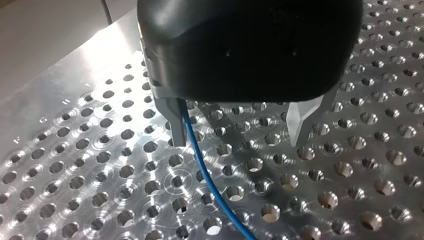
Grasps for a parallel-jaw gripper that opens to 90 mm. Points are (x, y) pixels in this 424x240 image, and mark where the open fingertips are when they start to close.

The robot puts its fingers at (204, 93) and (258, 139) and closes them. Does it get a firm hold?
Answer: No

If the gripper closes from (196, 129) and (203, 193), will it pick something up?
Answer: Yes

